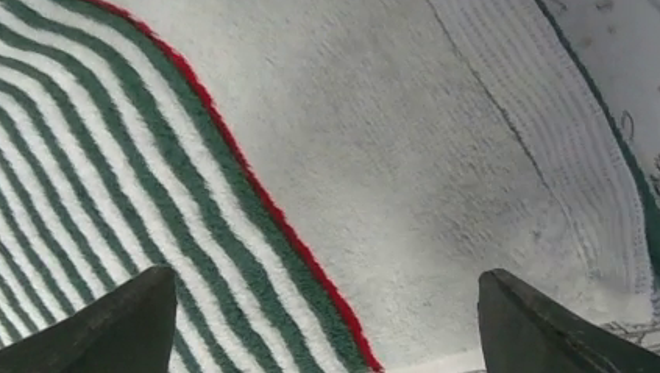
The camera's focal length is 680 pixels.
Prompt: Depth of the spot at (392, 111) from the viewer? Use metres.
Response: 0.162 metres.

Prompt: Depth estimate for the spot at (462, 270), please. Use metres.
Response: 0.168 metres.

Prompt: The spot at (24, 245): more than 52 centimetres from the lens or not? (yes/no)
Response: No.

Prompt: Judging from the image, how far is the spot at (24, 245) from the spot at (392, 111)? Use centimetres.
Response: 17.0 centimetres.

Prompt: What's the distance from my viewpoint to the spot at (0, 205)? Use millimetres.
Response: 256 millimetres.

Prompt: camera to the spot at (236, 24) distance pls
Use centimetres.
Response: 17.1 centimetres.

